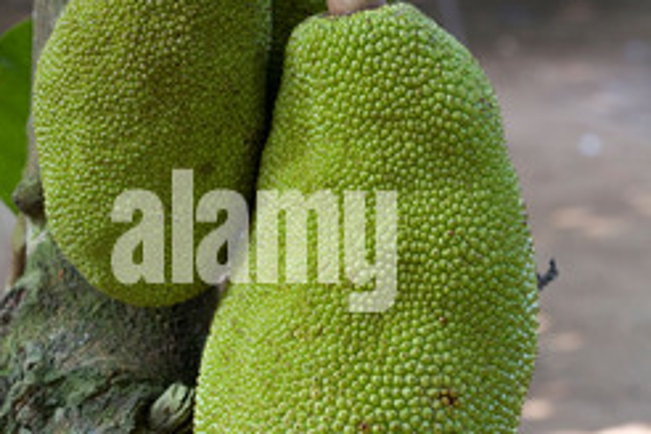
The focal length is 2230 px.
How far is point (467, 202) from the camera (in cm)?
136.0
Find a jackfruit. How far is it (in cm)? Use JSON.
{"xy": [350, 363], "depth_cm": 132.7}
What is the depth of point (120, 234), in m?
1.398
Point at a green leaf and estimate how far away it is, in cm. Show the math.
Location: (3, 109)
Endpoints: (3, 202), (11, 27)
Size in the image = √((11 - 3)² + (202 - 27)²) = 175 px
Real size ≈ 13.0 cm
Distance from the camera = focal length · real size / size in the image = 2230 · 13.0 / 175 = 165.7 cm
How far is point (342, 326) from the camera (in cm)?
133.6
